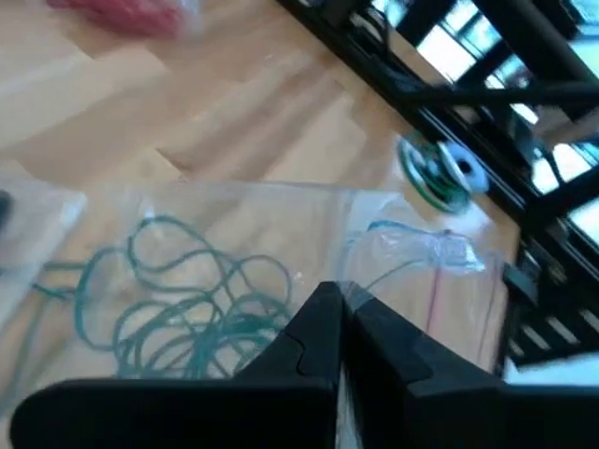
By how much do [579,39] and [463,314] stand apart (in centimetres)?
50.6

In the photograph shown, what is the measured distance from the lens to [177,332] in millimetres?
262

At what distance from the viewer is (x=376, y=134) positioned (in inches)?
18.84

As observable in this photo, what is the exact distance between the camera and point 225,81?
39.6 centimetres

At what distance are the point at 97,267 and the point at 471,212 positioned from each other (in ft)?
1.367

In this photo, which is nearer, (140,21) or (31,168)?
(31,168)

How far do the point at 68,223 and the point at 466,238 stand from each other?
39.7 centimetres

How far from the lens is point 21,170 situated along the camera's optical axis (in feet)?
0.848

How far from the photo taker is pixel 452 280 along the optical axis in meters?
0.416

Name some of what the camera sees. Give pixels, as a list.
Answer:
- clear plastic bag [258,213]

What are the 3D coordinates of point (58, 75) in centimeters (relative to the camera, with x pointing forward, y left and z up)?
(30.6, 18.7, 11.5)

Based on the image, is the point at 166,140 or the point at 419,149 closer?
the point at 166,140

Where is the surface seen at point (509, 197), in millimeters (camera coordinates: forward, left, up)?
(522, -269, 34)

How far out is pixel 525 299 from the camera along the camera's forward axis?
1.487 feet

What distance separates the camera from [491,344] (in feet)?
1.303

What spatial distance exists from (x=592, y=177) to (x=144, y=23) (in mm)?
498

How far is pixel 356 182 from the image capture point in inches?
16.51

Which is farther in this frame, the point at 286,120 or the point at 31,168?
the point at 286,120
